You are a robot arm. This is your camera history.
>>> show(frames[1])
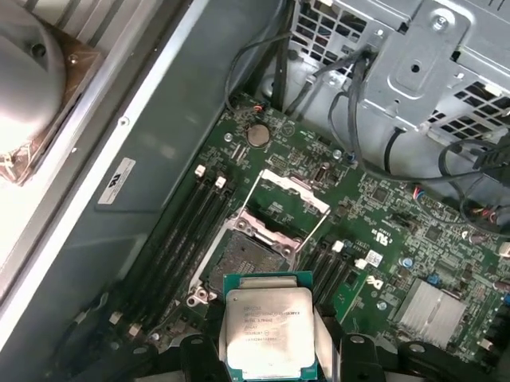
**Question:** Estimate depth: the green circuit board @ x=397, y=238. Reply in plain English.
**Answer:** 28.3 cm from the camera.

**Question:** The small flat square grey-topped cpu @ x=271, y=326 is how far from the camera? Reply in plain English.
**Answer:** 15.4 cm.

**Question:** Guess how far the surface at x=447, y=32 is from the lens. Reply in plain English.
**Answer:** Close to 21.0 cm.

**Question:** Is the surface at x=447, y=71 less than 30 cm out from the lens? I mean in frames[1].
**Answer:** yes

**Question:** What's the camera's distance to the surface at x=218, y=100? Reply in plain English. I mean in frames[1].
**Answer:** I'd estimate 27.3 cm.

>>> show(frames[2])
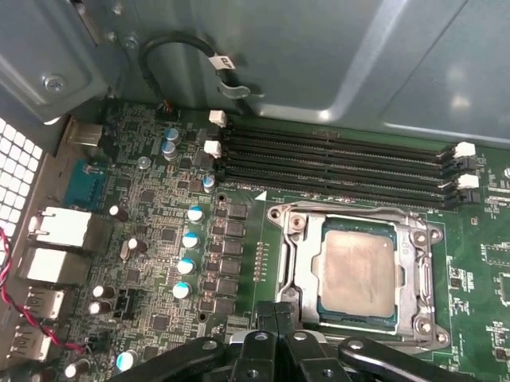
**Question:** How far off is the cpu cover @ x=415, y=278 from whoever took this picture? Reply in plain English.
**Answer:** It's 16.9 cm away.

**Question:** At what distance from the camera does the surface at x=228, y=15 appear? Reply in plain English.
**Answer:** 13.9 cm.

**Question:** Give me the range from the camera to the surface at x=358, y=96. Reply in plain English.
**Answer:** Its depth is about 17.6 cm.

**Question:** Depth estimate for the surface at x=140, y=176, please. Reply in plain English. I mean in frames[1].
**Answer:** Close to 20.9 cm.

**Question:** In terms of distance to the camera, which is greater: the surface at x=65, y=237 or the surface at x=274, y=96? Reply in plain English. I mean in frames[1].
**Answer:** My answer is the surface at x=274, y=96.

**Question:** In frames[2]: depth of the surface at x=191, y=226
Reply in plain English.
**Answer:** 17.9 cm from the camera.

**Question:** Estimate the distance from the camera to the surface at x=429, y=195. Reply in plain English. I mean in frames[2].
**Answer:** Approximately 18.8 cm.

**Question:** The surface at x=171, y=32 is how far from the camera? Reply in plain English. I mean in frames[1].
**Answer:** It's roughly 14.5 cm from the lens.

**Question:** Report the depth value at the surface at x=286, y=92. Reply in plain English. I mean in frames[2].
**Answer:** Roughly 18.6 cm from the viewpoint.

